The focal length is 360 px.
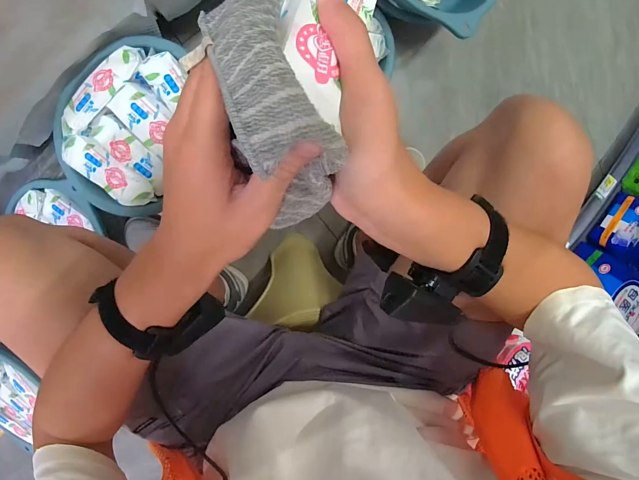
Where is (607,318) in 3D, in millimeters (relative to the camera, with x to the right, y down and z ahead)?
(224, 69, 213)

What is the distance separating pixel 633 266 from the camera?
0.605m

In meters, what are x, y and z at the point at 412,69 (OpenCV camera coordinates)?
(0.207, -0.362, 0.706)

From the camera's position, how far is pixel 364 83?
17.3 centimetres

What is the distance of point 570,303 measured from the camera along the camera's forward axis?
0.234 meters

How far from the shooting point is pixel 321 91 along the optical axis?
16.9 centimetres

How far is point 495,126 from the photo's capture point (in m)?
0.319

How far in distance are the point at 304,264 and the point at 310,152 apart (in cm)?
49.5

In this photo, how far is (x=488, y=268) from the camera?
23.6cm

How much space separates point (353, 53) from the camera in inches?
6.64

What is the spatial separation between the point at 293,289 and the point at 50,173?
570 mm

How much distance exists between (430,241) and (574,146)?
18.9 centimetres

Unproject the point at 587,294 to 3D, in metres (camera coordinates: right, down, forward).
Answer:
(0.221, 0.052, 0.238)

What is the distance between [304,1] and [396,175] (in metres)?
0.109

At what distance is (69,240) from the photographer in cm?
29.3

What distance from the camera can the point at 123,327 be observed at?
0.760 ft
